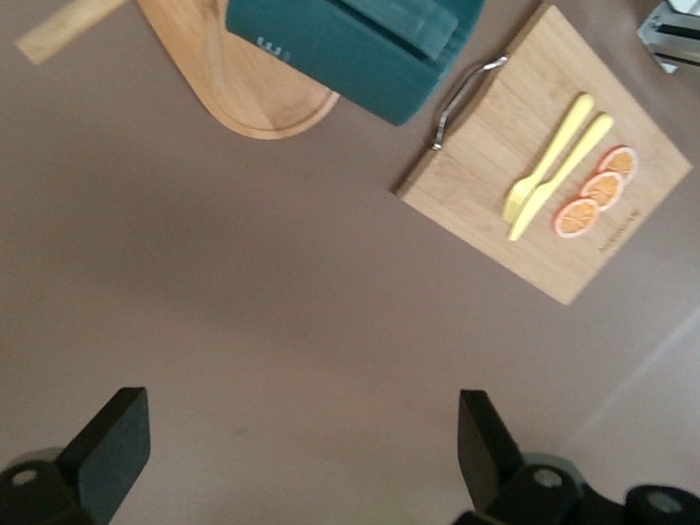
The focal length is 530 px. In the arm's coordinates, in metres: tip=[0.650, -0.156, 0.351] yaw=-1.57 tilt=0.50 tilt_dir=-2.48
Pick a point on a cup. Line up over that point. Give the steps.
Cup: at (353, 6)
Spot straight below the gripper: (196, 120)
Offset right in the picture ≈ 0.048 m
Offset up in the picture ≈ 0.112 m
Picture right, in the arm's axes = (cos(yaw), sin(yaw)) = (cos(-1.57), sin(-1.57)) = (0.001, -1.000)
Picture up, in the arm's axes = (-sin(yaw), cos(yaw)) = (1.000, 0.001)
Move = offset right * picture right + offset up * picture up = 0.048 * (0.001, -1.000) + 0.112 * (1.000, 0.001) = (0.112, -0.048) m
New position = tip + move = (0.650, -0.156) + (0.112, -0.048) = (0.762, -0.204) m
Distance to move = sqrt(0.112^2 + (-0.048)^2) = 0.122 m
Already lined up (within 0.02 m)? 0.122 >= 0.02, so no
